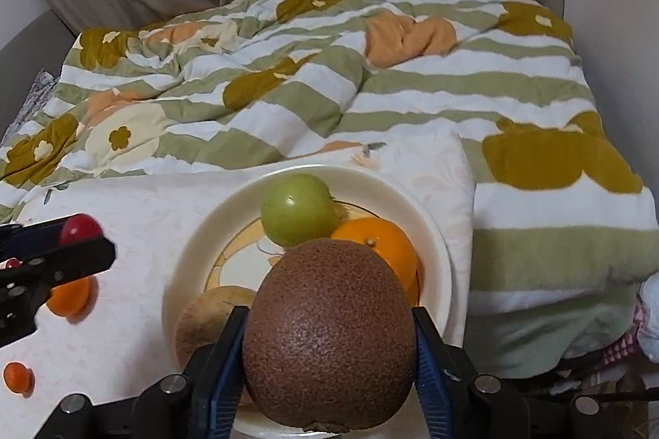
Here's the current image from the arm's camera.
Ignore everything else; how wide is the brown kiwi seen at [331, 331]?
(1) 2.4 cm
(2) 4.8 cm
2
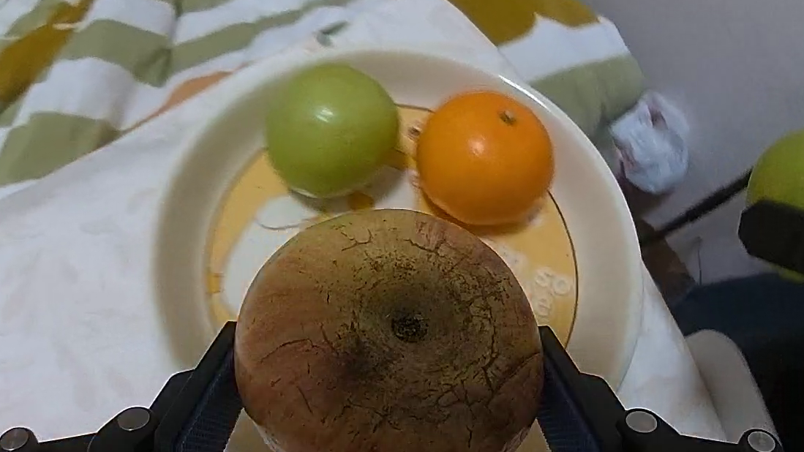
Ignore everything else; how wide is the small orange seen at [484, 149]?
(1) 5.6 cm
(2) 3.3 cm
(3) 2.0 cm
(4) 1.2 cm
1
